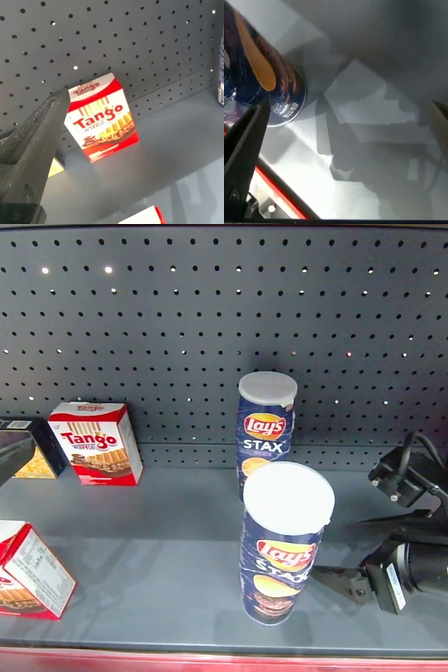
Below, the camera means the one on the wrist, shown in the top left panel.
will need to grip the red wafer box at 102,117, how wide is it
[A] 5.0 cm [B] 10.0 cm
B
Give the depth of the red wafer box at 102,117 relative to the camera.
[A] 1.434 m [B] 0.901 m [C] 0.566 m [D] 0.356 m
D
